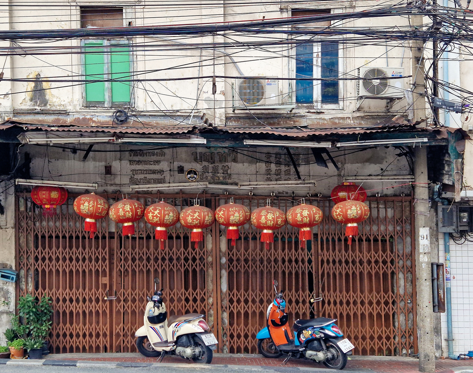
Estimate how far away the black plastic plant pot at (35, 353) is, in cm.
747.7
